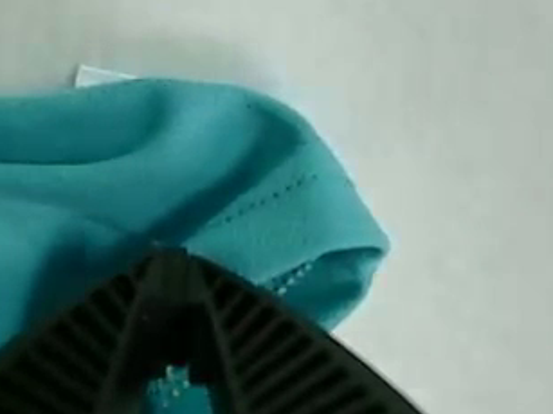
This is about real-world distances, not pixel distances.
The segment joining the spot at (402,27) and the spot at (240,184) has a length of 42mm.
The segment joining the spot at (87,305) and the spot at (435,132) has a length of 76mm.
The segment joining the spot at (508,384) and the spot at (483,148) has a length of 50mm.
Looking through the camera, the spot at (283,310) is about 113mm away.
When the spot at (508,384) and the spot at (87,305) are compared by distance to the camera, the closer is the spot at (87,305).
